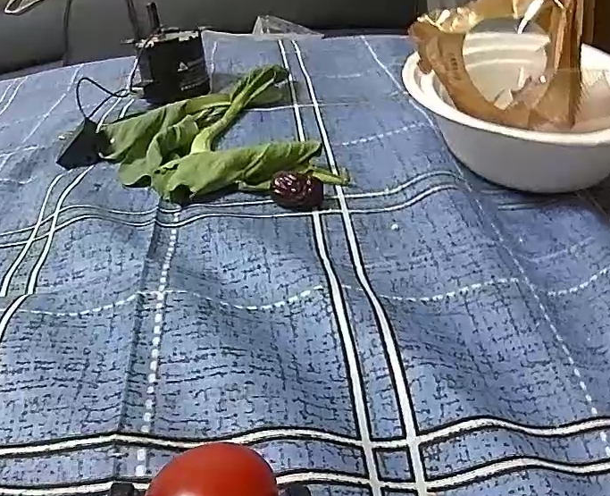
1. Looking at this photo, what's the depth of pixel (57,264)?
Looks like 243 millimeters.
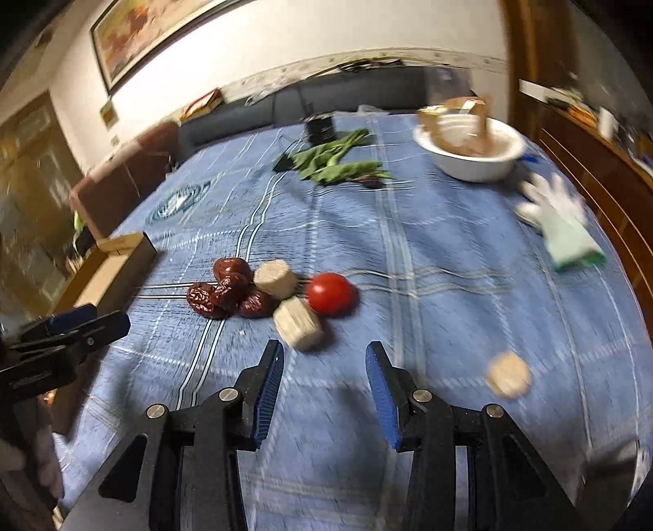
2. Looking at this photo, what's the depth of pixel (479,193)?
Looks like 235 millimeters.
